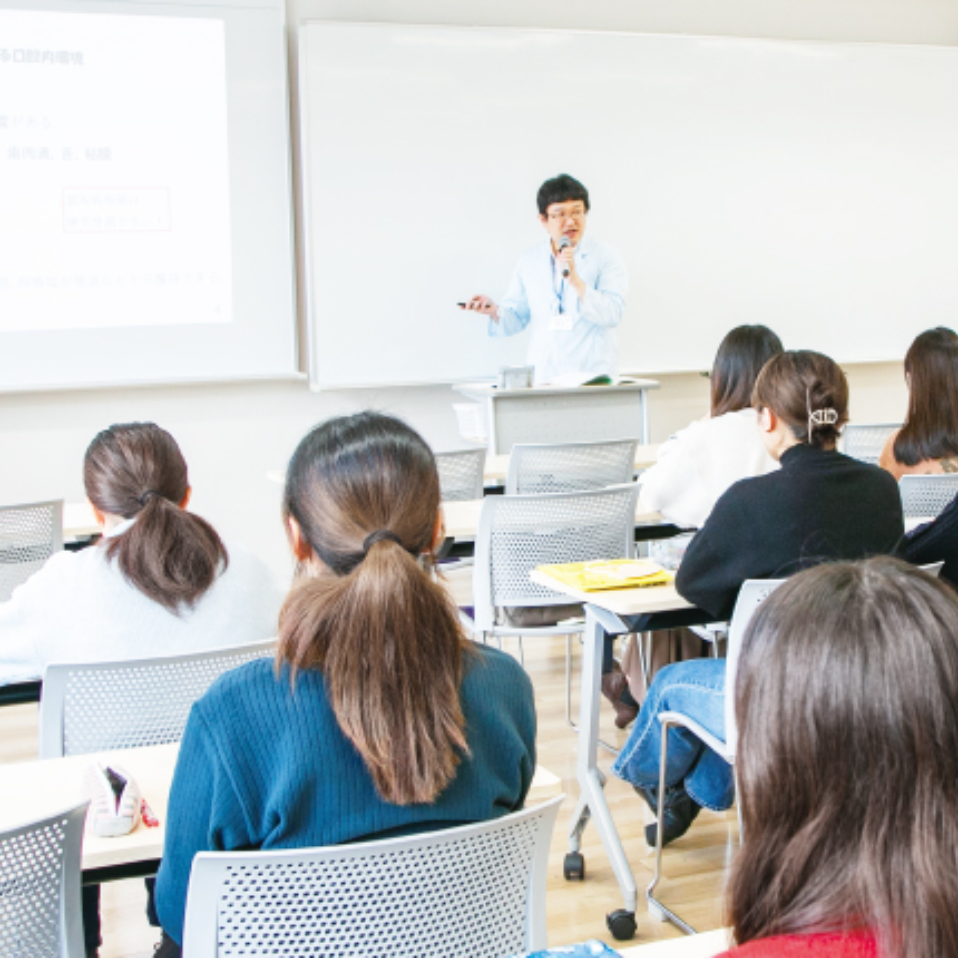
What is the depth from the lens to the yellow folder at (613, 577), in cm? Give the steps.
Edges: (536, 569), (673, 578)
Actual size across the line of sight ≈ 32.1 cm
Size in the image = sqrt((673 - 536)^2 + (578 - 569)^2) = 137 px
Focal length ≈ 1370 px
Depth = focal length * actual size / size in the image = 1370 * 32.1 / 137 = 321.0 cm
